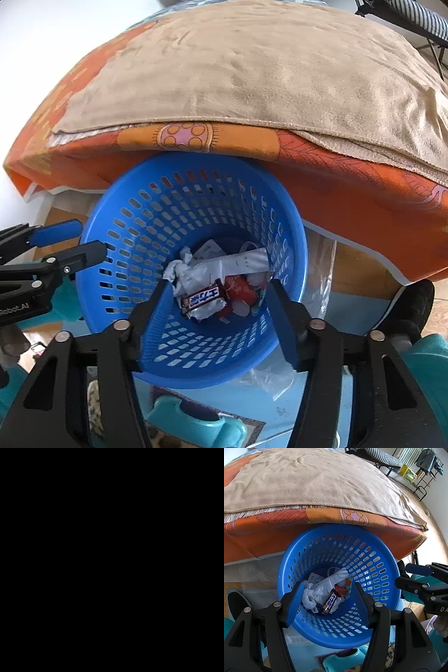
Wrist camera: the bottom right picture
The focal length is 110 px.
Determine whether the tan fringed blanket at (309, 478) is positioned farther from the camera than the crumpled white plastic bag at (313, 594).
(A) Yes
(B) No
(B) No
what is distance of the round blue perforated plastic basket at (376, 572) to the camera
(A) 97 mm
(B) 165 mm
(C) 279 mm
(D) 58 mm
(C) 279 mm
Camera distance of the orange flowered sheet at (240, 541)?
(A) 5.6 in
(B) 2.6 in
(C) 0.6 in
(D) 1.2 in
(A) 5.6 in
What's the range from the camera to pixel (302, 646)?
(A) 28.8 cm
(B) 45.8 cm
(A) 28.8 cm
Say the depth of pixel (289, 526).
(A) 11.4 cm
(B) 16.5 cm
(B) 16.5 cm
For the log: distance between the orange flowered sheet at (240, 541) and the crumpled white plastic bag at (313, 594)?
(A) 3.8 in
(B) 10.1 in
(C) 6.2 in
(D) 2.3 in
(B) 10.1 in
